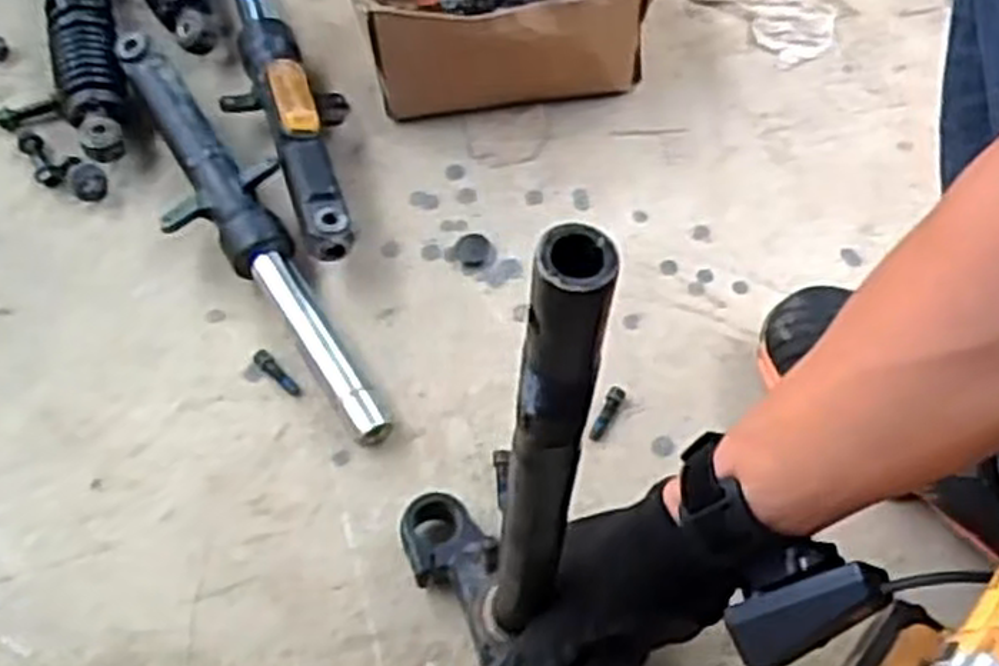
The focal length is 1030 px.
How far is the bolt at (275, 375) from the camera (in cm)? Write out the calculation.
Edge pixels: (252, 356), (302, 393)
Actual size ≈ 4.0 cm
Size in pixels = √((302 - 252)² + (393 - 356)²) = 62 px
Depth = focal length × actual size / size in pixels = 1030 × 4.0 / 62 = 66.5 cm
